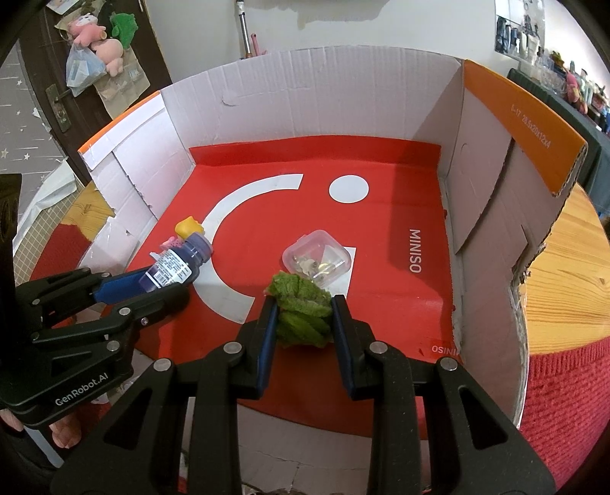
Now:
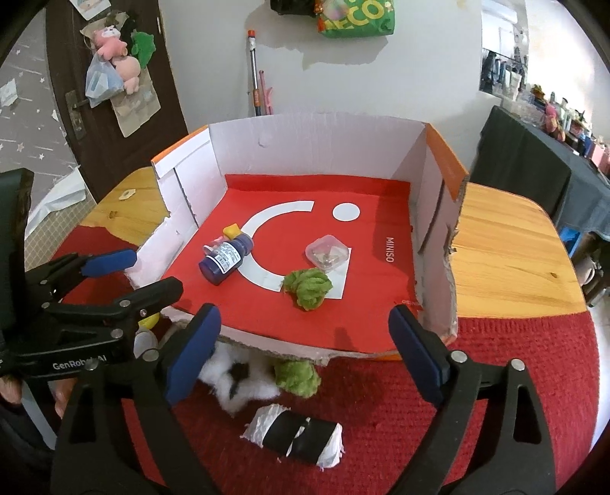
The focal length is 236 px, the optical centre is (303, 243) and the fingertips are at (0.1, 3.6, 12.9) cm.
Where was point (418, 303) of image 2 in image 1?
[456, 347]
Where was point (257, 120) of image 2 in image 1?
[216, 72]
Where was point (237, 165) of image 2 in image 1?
[201, 134]
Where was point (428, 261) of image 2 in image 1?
[474, 273]
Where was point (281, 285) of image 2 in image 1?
[246, 313]
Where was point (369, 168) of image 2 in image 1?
[378, 124]
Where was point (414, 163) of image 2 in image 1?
[445, 117]
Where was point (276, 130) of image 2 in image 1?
[242, 82]
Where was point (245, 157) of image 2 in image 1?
[209, 123]
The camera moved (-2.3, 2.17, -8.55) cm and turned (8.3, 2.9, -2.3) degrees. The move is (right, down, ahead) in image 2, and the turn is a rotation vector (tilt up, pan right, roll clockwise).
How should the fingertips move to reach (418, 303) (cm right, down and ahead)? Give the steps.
Match in image 1: (456, 347)
Lens distortion: too large to triangulate
Depth by eye ~ 17.3 cm
Right of the camera ~ 9.5 cm
Down from the camera ~ 5.0 cm
From the fingertips = (right, down, depth) - fingertips = (9.5, 5.0, 17.3) - (0.1, 3.6, 12.9) = (9.4, 1.4, 4.4) cm
Between the fingers? no
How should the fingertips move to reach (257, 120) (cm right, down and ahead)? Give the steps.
Match in image 1: (216, 72)
Lens distortion: too large to triangulate
Depth by eye ~ 26.2 cm
Right of the camera ~ -5.7 cm
Down from the camera ~ -15.4 cm
From the fingertips = (right, down, depth) - fingertips = (-5.7, -15.4, 26.2) - (0.1, 3.6, 12.9) = (-5.8, -19.0, 13.3) cm
Between the fingers? no
